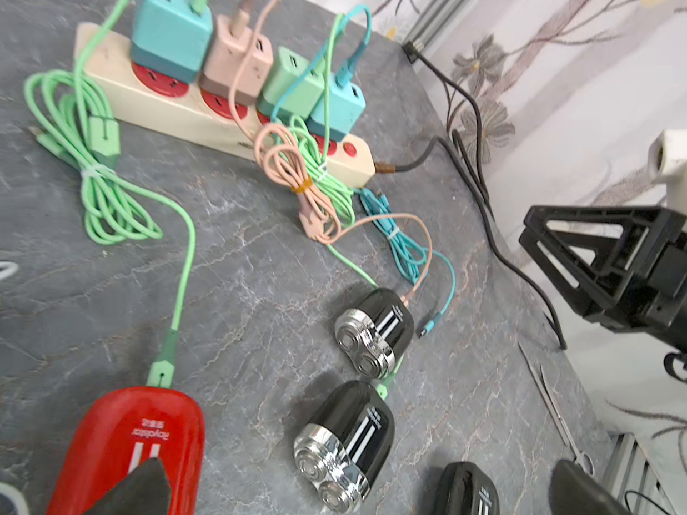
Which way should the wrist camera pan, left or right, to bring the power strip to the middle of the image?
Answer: left
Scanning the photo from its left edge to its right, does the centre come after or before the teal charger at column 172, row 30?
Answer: after
